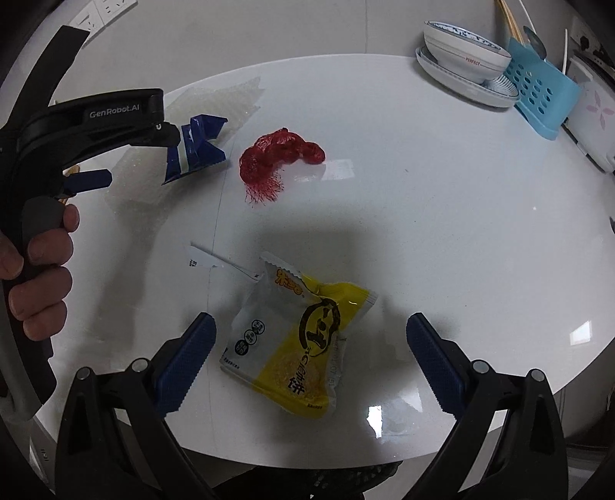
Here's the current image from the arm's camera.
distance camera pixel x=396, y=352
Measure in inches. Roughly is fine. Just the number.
6
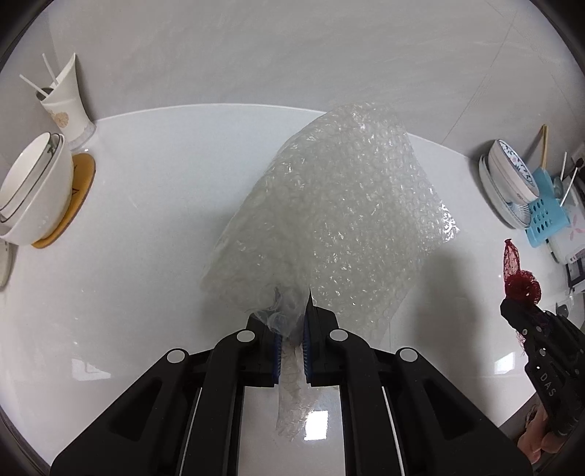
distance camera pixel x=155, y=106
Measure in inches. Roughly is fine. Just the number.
12
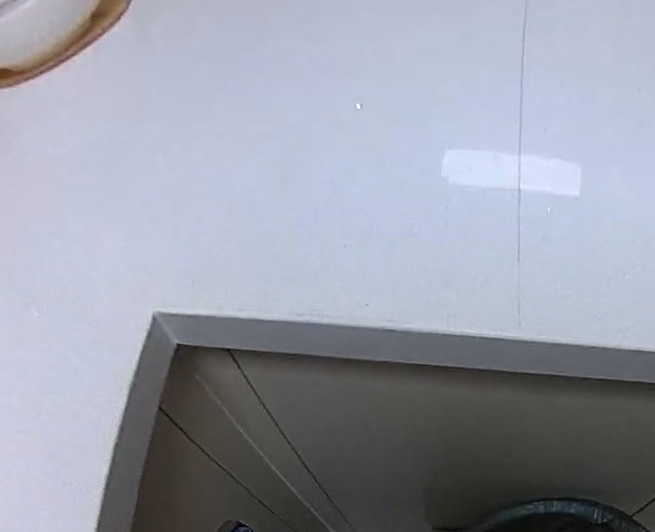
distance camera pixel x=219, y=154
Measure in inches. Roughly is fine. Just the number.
16
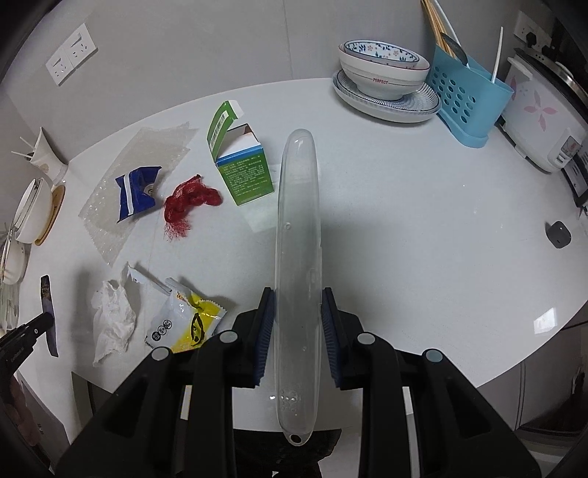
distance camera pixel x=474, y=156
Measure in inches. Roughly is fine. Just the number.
11
